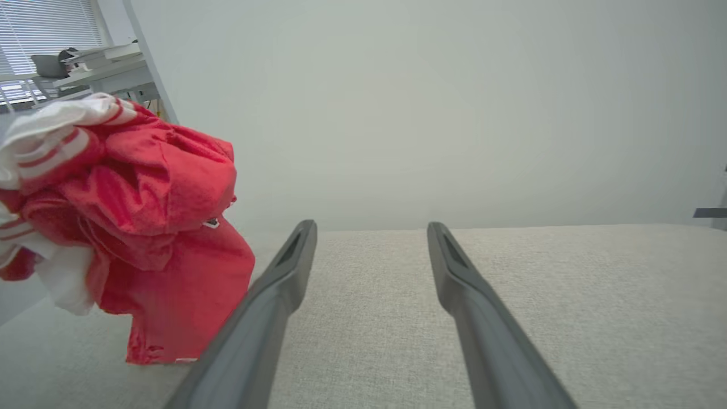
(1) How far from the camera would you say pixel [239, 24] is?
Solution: I'd estimate 0.547 meters.
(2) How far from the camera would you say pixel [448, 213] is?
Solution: I'd estimate 0.594 meters.
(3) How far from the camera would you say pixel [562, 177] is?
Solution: I'd estimate 0.496 meters.
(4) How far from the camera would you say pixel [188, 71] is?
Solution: I'd estimate 0.631 meters.
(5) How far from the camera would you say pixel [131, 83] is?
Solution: I'd estimate 0.849 meters.
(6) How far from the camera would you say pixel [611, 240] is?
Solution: I'd estimate 0.325 meters.
